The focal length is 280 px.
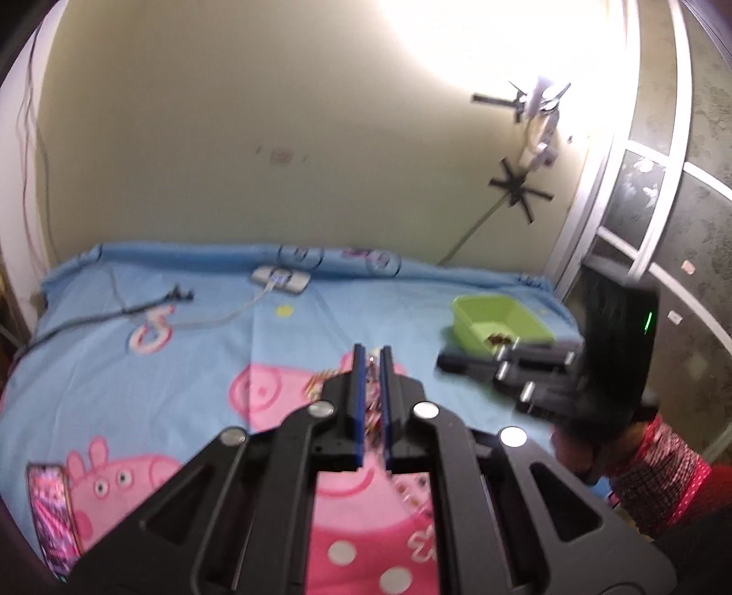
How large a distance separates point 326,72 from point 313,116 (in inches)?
3.10

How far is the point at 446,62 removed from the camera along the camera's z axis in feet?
1.189

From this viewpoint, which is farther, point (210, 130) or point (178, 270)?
point (178, 270)

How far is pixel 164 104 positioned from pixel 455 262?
65.6 centimetres

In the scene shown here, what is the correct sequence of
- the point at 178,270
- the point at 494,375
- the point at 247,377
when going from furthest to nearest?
1. the point at 178,270
2. the point at 247,377
3. the point at 494,375

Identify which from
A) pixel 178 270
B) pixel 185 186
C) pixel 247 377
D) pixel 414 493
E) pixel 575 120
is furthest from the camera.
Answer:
pixel 575 120

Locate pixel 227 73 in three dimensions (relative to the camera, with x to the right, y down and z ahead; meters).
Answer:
(-0.214, -0.327, 0.289)

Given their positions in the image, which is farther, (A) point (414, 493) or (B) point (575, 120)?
(B) point (575, 120)

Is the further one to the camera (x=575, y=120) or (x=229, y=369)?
(x=575, y=120)

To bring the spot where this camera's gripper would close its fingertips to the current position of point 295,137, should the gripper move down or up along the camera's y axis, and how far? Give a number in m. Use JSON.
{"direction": "up", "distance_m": 0.276}

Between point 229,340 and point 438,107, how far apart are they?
49.7 centimetres

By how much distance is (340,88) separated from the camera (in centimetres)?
35.7

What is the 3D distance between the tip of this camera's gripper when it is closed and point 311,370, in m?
0.219

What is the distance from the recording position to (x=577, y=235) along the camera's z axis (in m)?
0.637

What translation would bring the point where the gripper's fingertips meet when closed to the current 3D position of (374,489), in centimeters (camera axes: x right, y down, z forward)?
(0.4, 15.1, 8.8)

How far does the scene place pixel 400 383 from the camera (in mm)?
96

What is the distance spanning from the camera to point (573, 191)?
1.975 feet

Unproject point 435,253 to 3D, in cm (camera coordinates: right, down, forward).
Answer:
(14.0, -8.0, 58.9)

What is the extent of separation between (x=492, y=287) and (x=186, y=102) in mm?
716

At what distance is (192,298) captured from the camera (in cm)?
37.3

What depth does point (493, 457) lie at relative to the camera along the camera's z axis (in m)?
0.062

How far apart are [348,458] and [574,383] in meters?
0.149

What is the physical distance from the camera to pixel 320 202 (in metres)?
0.461

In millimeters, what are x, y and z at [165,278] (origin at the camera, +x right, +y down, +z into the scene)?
(-344, -21, 384)

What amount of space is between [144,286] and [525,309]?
0.673m

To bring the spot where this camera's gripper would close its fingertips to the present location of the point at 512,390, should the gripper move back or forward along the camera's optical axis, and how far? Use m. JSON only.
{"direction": "forward", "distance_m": 0.019}

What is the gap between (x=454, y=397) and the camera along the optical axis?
0.335m
